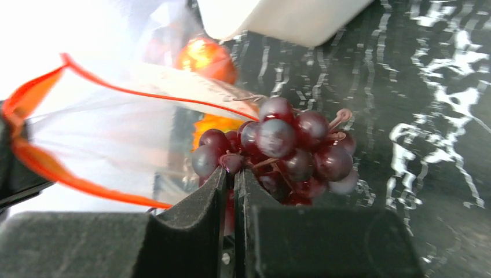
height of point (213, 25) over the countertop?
It's 14.5 cm up.
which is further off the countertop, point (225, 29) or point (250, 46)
Point (225, 29) is higher.
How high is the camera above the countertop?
It's 27.3 cm up.
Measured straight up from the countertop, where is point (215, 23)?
Its height is 14.5 cm.
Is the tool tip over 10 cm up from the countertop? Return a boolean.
True
